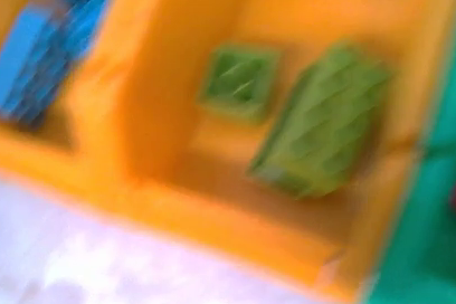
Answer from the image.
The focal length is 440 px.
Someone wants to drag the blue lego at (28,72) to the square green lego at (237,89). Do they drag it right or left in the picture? right
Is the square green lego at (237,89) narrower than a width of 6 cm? Yes.
